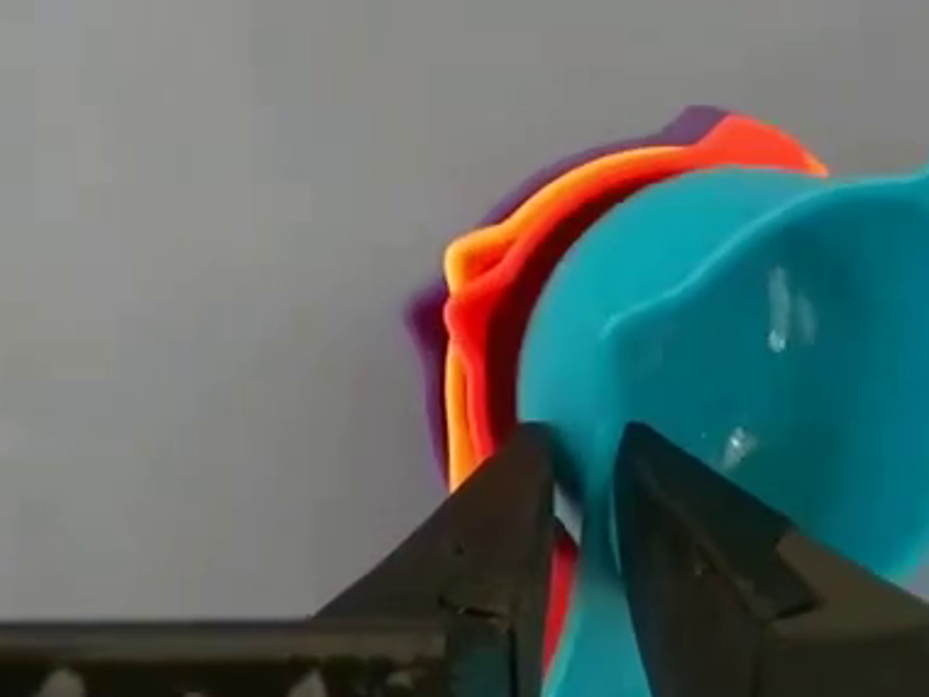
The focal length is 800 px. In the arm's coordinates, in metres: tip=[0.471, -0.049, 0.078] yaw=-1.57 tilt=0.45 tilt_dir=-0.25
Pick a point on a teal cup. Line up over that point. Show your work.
Teal cup: at (800, 360)
Spot straight below the gripper: (586, 457)
Offset right in the picture: about 0.037 m
Offset up in the picture: about 0.014 m
Picture right, in the arm's axes = (cos(yaw), sin(yaw)) = (cos(-1.57), sin(-1.57)) = (0.001, -1.000)
Picture up, in the arm's axes = (-sin(yaw), cos(yaw)) = (1.000, 0.001)
Move = offset right * picture right + offset up * picture up = 0.037 * (0.001, -1.000) + 0.014 * (1.000, 0.001) = (0.014, -0.037) m
Goal = tip + move = (0.471, -0.049) + (0.014, -0.037) = (0.485, -0.086) m
Length of the move = sqrt(0.014^2 + (-0.037)^2) = 0.040 m
Lined up before the move (within 0.02 m)? 0.040 >= 0.02, so no
